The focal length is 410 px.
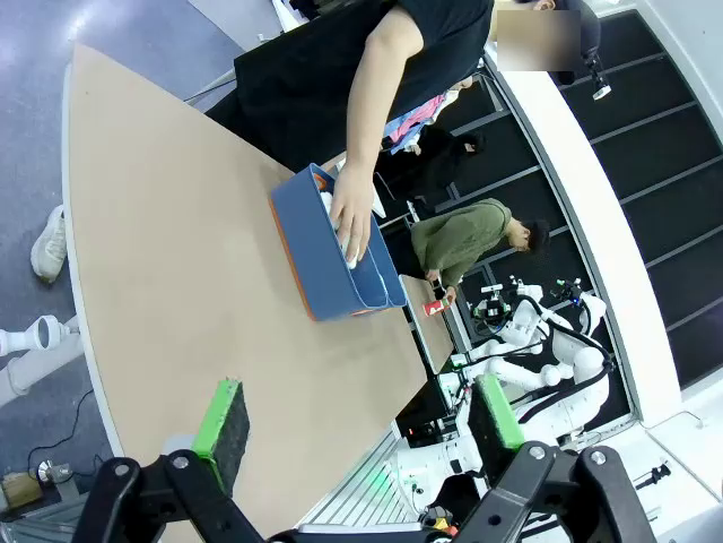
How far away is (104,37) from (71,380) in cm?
184.6

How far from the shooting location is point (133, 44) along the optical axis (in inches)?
76.49

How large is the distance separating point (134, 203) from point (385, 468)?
3.197ft

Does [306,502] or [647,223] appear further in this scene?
[647,223]

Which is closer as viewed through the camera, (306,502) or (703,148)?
(306,502)

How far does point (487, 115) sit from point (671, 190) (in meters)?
2.552

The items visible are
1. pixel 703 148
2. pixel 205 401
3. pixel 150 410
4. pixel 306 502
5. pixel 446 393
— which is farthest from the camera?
pixel 703 148

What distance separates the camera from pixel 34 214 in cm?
114.1

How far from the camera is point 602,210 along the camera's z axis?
4179 mm

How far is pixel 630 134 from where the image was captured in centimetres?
410.1

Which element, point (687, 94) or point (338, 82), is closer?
point (338, 82)

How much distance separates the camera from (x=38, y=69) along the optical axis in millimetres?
1222

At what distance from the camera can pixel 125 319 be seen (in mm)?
318

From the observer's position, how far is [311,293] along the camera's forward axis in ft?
2.240

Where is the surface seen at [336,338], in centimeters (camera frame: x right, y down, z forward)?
(-4.6, 11.3, 75.2)

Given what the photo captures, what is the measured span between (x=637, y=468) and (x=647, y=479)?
142.95 inches

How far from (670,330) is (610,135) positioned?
248.3 cm

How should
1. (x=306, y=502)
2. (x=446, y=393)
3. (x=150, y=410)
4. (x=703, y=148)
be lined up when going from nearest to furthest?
(x=150, y=410)
(x=306, y=502)
(x=446, y=393)
(x=703, y=148)

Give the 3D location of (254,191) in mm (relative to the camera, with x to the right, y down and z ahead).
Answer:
(-179, -145, 668)

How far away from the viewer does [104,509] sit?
2.94 inches

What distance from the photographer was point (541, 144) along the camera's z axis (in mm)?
4425

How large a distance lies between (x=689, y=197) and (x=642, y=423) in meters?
2.826

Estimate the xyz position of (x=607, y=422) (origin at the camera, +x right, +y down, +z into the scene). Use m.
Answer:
(2.921, 1.713, 4.040)
